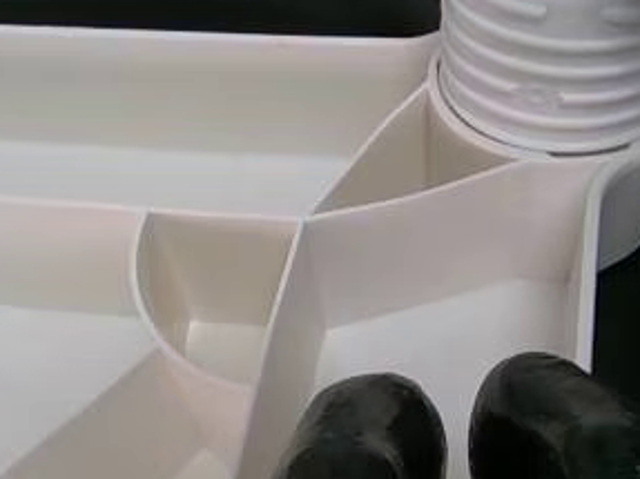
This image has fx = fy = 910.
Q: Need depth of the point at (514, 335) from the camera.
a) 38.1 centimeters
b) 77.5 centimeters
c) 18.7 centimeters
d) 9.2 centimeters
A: c)
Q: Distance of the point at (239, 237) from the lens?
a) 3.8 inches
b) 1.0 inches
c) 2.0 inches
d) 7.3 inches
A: d)
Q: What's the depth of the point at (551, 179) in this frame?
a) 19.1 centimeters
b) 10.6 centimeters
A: a)
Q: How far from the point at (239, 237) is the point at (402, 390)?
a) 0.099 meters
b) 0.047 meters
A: a)
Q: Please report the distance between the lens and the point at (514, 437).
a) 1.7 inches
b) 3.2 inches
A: b)
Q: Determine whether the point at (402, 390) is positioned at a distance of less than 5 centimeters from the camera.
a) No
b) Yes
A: a)
